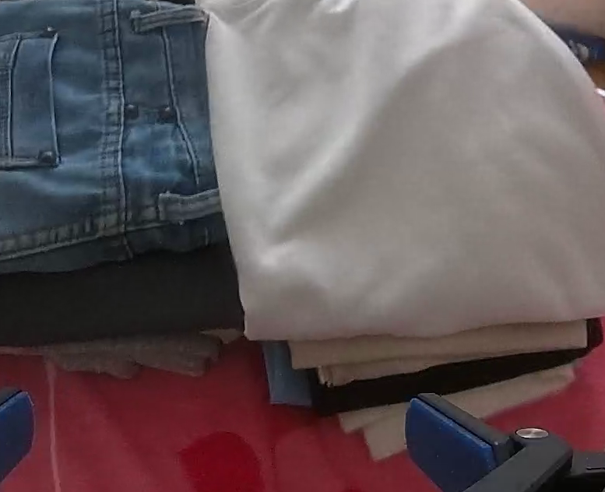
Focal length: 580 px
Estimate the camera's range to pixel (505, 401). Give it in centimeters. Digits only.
29.9
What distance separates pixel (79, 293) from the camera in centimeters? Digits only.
25.4
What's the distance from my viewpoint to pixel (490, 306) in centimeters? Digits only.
27.1
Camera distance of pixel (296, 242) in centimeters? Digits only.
26.2
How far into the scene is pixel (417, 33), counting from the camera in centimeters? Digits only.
31.4
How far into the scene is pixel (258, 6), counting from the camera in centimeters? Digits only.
33.7
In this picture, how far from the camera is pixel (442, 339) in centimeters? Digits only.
28.0
